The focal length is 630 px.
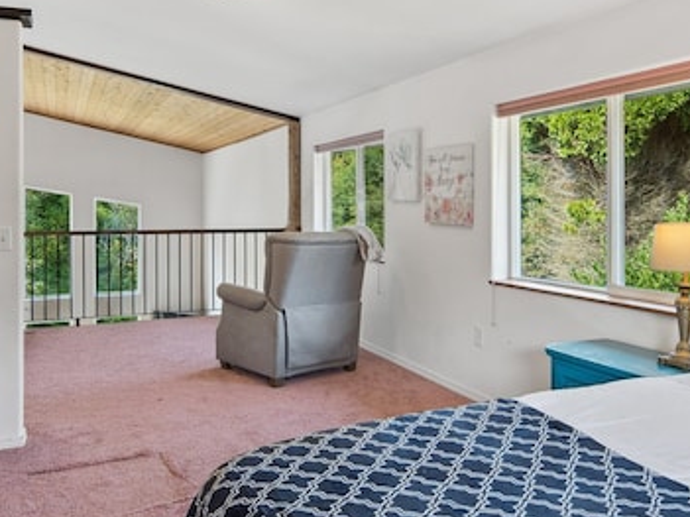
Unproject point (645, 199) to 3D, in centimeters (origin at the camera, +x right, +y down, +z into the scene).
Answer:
(144, -28, 314)

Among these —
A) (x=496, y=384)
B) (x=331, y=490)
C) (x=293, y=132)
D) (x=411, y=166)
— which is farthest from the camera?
(x=293, y=132)

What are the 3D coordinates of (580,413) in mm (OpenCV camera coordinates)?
(616, 409, 1698)

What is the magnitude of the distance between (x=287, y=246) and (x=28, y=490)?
214 cm

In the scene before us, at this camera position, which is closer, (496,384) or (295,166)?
(496,384)

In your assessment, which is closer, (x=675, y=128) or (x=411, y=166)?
(x=675, y=128)

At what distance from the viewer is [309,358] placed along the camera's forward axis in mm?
4408

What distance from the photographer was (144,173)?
364 inches

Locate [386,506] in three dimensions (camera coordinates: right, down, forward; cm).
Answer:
(7, 46, 116)

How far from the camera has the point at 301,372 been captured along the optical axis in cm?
441

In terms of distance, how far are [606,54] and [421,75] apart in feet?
5.18

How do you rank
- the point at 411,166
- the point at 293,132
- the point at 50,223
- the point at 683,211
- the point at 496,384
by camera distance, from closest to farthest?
the point at 683,211 < the point at 496,384 < the point at 411,166 < the point at 293,132 < the point at 50,223

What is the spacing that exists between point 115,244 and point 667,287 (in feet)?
24.9

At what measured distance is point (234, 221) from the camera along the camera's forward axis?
8.23 metres

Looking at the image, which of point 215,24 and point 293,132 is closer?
point 215,24

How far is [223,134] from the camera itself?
25.6 ft

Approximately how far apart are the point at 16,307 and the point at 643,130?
10.4ft

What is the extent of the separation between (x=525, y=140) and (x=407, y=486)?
9.72 feet

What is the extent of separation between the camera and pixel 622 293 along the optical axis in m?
3.22

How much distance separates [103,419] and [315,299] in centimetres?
159

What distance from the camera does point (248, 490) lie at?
4.15 ft

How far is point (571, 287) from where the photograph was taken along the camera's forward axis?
355 cm

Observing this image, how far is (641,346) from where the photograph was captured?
2979 mm
